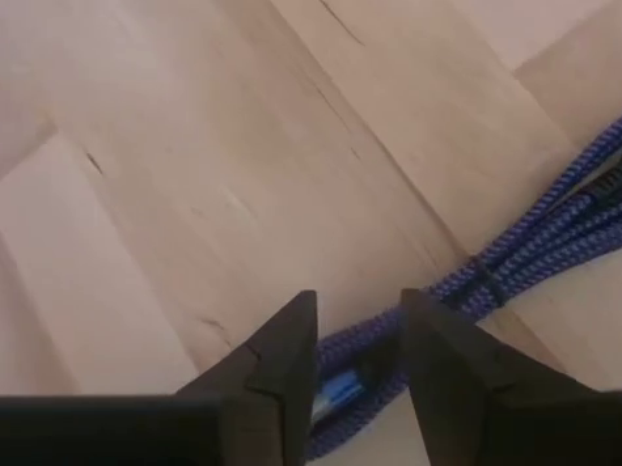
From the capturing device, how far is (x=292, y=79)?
149 millimetres

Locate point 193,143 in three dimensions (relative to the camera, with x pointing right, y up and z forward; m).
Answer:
(-0.042, 0.032, 0.154)

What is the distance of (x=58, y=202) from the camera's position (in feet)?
0.530

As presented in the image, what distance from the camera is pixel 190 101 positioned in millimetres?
156

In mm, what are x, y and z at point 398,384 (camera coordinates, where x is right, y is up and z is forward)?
(25, -43, 119)

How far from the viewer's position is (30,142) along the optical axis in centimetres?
16.8

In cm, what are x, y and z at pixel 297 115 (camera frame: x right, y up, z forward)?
(-0.4, 4.0, 14.7)

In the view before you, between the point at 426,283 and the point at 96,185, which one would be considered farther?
the point at 96,185

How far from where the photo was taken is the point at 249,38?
0.155m

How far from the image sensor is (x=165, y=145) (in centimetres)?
15.6

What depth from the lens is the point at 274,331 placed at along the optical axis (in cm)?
7.8

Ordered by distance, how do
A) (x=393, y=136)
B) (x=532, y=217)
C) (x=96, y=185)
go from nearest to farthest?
(x=532, y=217), (x=393, y=136), (x=96, y=185)

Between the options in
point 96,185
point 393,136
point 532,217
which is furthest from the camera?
point 96,185

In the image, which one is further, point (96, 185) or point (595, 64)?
point (96, 185)

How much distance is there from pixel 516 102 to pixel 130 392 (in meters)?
0.159

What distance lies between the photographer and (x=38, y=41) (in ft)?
0.571

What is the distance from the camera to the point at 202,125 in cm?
15.4

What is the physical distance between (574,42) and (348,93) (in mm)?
73

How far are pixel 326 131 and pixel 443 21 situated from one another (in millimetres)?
54

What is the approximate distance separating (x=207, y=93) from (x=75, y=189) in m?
0.062

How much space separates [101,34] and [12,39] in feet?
0.136

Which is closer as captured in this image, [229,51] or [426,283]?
[426,283]
